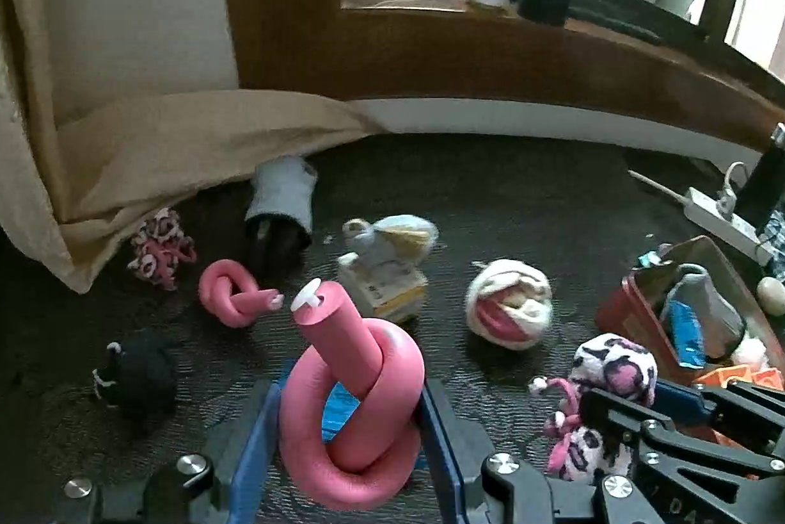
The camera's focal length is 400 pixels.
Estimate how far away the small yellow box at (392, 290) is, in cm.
28.6
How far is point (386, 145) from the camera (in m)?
0.433
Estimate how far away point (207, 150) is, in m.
0.359
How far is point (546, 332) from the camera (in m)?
0.292
